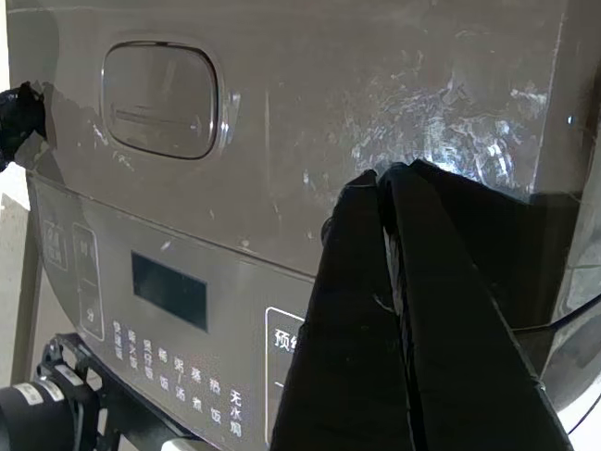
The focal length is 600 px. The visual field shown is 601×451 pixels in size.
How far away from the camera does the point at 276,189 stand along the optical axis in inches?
6.53

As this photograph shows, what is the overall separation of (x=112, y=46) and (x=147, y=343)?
10.8cm

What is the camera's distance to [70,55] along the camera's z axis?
9.13 inches

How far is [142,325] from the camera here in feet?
0.752

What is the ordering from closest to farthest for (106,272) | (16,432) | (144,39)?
(144,39), (106,272), (16,432)

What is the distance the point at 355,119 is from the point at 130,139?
0.100 metres

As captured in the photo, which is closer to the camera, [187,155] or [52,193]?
[187,155]

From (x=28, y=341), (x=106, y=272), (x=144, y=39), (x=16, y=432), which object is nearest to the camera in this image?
(x=144, y=39)

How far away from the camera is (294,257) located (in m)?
0.165

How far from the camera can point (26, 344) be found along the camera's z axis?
86.9 centimetres

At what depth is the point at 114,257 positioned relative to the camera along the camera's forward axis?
234 mm

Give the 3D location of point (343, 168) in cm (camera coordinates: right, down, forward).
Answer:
(1.1, -1.4, 14.8)

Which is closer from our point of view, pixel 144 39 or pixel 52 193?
pixel 144 39

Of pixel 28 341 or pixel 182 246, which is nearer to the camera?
pixel 182 246

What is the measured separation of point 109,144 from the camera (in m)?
0.223

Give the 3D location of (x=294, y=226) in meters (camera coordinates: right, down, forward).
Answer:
(-0.001, 0.000, 0.163)

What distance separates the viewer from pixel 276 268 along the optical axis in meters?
0.171

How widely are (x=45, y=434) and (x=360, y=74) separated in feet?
1.738

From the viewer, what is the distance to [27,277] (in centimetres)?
83.0

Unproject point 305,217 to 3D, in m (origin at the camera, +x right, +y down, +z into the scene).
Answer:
(0.002, -0.002, 0.160)

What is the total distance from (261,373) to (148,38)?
0.370 ft

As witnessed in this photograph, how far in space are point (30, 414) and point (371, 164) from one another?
518 mm

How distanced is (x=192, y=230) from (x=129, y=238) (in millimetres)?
39
